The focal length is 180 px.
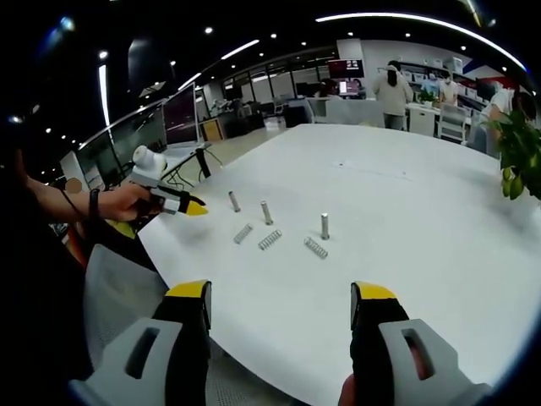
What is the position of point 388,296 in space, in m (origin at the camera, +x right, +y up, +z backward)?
(0.062, -0.050, -0.077)

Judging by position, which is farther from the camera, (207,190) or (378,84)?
(378,84)

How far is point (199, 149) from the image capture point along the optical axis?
1.878 ft

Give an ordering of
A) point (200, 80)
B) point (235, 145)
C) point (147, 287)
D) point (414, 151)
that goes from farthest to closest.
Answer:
point (200, 80) → point (235, 145) → point (414, 151) → point (147, 287)

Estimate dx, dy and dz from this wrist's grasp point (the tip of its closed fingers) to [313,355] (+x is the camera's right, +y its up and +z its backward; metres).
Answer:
(0.042, -0.133, -0.045)

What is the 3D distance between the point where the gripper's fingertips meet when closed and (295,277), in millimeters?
167

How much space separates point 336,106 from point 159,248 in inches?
54.37

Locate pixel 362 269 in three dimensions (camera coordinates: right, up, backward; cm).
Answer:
(14.0, -10.4, -26.1)

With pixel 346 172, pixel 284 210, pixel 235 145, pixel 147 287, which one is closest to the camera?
pixel 147 287

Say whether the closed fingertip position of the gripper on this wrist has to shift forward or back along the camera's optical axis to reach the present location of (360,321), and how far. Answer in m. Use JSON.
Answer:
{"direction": "back", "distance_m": 0.060}

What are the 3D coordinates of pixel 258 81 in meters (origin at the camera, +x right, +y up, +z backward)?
(-0.670, 4.327, -5.072)

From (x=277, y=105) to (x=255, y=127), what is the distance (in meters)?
1.009

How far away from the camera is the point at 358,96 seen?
2.623 m

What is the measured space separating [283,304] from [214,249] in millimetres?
202

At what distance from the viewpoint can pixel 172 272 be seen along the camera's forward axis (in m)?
0.331

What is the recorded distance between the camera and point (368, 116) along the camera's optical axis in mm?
1101

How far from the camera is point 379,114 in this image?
1066mm

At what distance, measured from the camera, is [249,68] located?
4.819m

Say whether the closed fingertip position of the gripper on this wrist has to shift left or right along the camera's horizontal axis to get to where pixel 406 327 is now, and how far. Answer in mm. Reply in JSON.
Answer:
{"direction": "right", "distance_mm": 50}

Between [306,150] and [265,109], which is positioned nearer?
[306,150]

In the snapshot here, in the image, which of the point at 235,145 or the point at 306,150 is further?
the point at 235,145

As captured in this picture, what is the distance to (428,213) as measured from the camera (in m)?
0.309

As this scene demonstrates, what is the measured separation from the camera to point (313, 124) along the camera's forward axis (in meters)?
1.127

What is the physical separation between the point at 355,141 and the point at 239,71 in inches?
248.94

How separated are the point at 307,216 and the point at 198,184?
499mm

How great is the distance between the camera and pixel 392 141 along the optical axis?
0.683 metres

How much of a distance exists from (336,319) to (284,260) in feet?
0.471
